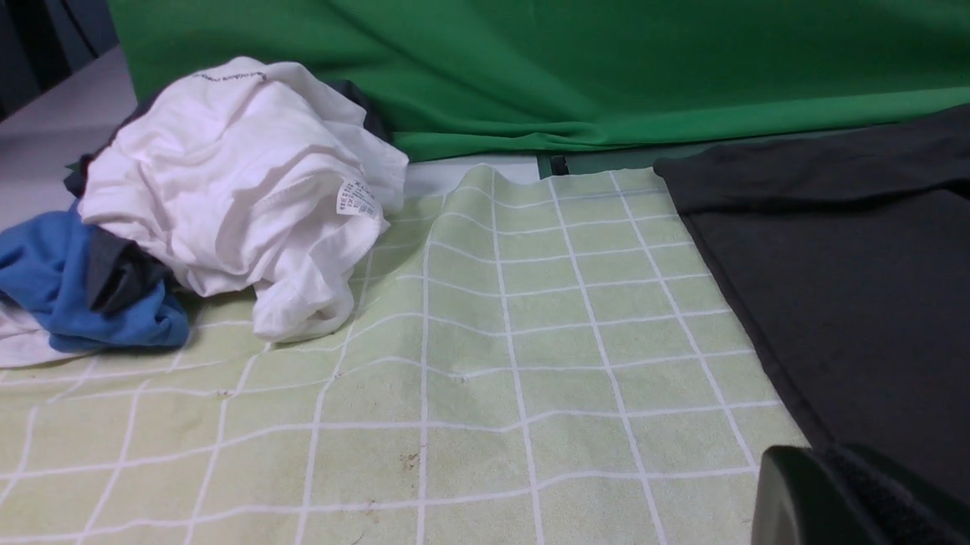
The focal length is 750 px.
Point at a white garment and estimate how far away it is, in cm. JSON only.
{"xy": [220, 174], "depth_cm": 44.2}
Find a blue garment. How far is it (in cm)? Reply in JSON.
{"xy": [38, 252], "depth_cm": 43.0}
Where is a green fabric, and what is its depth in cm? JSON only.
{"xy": [492, 73], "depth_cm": 60.8}
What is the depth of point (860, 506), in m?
0.097
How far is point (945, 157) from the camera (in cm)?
54.1
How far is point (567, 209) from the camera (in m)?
0.536
